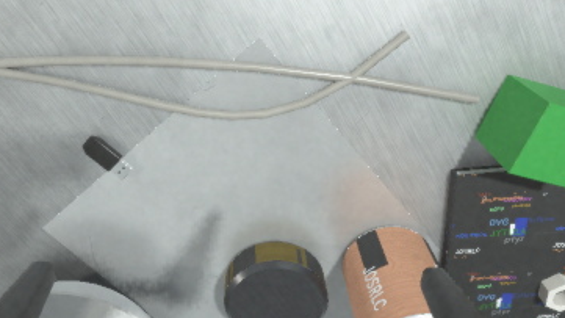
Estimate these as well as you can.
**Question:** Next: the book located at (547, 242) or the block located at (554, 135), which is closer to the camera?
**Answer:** The block.

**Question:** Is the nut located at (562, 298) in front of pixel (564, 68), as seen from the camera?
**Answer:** Nope.

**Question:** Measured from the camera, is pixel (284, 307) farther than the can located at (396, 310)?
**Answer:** Yep.

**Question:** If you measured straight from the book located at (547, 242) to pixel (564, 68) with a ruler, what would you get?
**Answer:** 13.8 centimetres.

